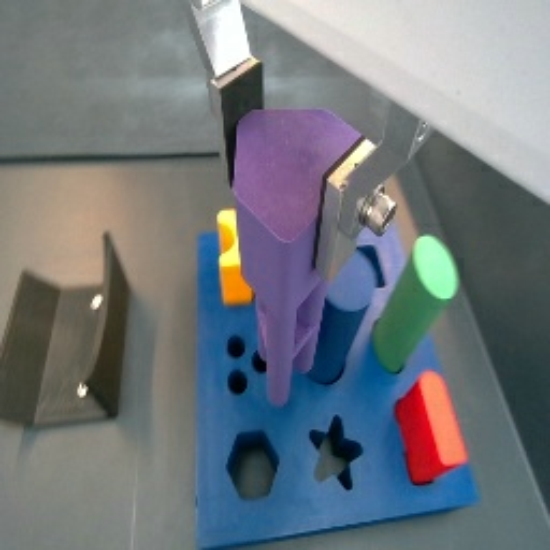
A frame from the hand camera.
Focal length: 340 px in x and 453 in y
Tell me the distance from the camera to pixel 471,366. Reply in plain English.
About 38 cm from the camera.
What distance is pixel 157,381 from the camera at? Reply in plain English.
Its depth is about 35 cm.
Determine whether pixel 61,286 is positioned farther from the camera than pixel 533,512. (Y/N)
Y
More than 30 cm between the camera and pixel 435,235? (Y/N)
Y
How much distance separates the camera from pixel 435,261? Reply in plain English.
Pixel 435,261 sits about 25 cm away.
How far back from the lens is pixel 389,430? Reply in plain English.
Around 29 cm.
